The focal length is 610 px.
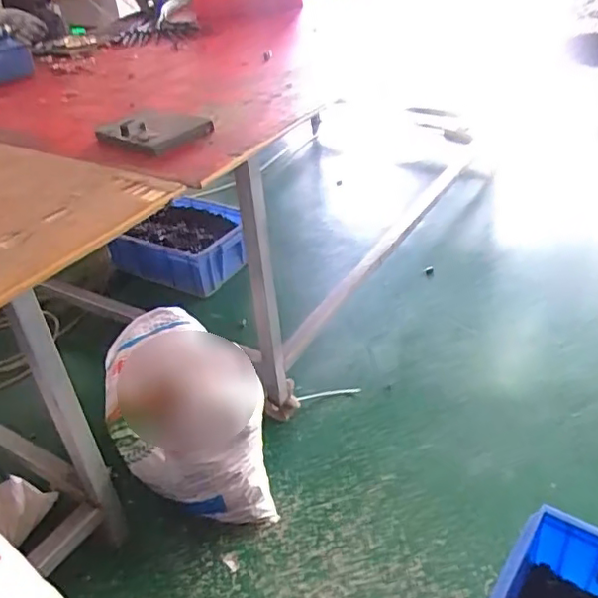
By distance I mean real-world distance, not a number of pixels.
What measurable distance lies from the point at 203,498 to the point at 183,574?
154 millimetres

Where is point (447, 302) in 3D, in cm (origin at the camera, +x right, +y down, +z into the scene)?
(47.8, 1.2, 195.6)

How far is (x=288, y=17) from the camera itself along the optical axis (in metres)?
2.472

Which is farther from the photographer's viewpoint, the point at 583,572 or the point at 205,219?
the point at 205,219

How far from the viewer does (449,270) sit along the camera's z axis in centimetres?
212.6

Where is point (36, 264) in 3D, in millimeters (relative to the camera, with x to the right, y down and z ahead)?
(-341, -44, 785)

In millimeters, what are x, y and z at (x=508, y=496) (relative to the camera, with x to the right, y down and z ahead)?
(466, 440, 1342)

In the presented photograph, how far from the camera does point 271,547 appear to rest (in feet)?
4.192

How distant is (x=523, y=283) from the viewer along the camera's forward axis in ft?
6.659

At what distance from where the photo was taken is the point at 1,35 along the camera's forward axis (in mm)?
1869

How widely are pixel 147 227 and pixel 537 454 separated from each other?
152.3 cm

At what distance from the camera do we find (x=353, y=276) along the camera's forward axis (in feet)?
6.135

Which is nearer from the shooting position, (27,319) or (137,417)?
(27,319)

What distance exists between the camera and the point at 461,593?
1157 millimetres

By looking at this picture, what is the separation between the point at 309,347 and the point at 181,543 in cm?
63.6

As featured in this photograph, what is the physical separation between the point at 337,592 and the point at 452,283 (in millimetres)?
1166

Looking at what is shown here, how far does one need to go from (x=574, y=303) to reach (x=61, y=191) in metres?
1.567

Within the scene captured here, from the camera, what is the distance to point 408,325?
1844mm

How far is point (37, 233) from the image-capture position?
885mm

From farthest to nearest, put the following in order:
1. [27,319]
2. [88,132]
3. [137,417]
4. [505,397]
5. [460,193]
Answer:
1. [460,193]
2. [505,397]
3. [137,417]
4. [88,132]
5. [27,319]

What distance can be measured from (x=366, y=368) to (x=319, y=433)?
0.873 ft

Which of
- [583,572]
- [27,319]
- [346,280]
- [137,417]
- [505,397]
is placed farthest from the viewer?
[346,280]

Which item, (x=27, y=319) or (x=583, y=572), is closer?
(x=27, y=319)
